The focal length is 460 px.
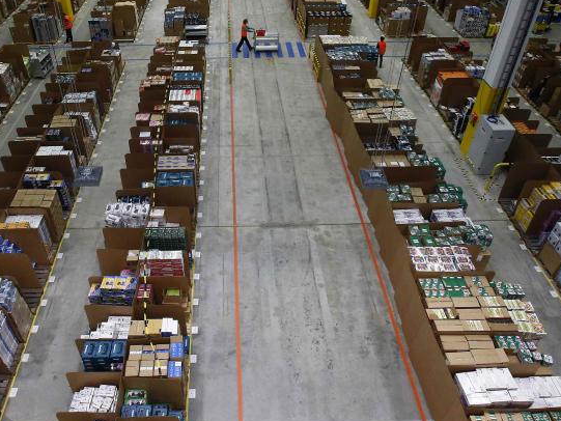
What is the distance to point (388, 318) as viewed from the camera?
10005 mm

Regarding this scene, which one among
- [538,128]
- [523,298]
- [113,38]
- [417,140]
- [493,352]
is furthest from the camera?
[113,38]

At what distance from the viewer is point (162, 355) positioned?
781 cm

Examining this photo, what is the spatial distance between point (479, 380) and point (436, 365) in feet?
2.12

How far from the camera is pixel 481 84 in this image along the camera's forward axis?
1324 cm

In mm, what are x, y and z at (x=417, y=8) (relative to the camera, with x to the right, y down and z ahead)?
(5435, -8177, 18703)

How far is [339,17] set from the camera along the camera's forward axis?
1969 centimetres

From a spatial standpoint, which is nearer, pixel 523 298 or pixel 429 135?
pixel 523 298

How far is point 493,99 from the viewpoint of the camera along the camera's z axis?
13059 mm

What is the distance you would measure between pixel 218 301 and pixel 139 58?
41.2 feet

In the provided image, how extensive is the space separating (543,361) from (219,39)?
55.3ft

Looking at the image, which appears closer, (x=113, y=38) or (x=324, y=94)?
(x=324, y=94)

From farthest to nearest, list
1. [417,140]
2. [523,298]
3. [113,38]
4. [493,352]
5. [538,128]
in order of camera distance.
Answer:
[113,38] → [538,128] → [417,140] → [523,298] → [493,352]

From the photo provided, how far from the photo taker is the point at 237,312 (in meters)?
9.78

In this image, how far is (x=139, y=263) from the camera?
29.9 feet

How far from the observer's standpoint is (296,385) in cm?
879

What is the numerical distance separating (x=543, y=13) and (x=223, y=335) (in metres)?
21.3

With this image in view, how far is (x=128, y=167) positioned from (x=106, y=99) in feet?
16.4

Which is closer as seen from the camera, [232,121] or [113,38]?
[232,121]

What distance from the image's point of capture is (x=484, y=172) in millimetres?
13496

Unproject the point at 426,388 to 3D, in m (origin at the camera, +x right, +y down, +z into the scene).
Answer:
(2.48, 3.06, 8.73)

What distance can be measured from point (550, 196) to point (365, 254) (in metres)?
4.30

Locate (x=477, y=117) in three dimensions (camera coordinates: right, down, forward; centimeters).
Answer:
(548, -267, 1358)
